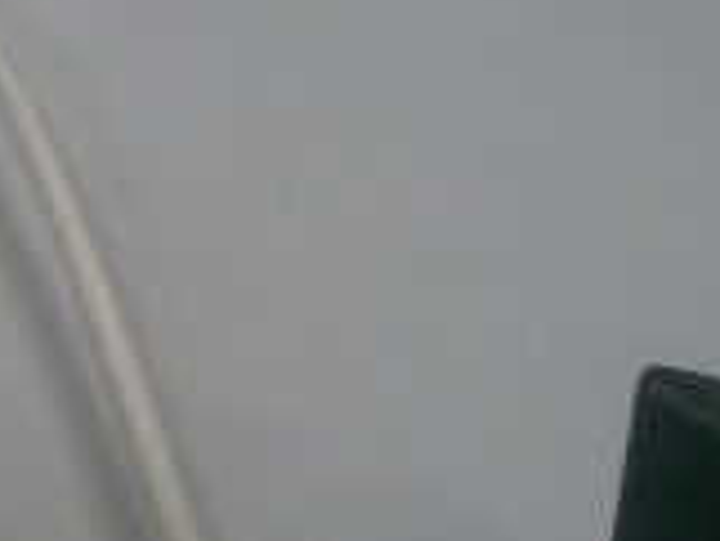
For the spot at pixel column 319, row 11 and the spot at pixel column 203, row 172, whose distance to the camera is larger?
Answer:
spot at pixel column 319, row 11
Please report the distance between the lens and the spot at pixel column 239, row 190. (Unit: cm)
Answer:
22.6
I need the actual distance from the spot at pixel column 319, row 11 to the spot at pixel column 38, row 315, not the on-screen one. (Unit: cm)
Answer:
15.1
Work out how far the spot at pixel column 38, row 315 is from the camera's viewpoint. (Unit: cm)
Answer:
18.4
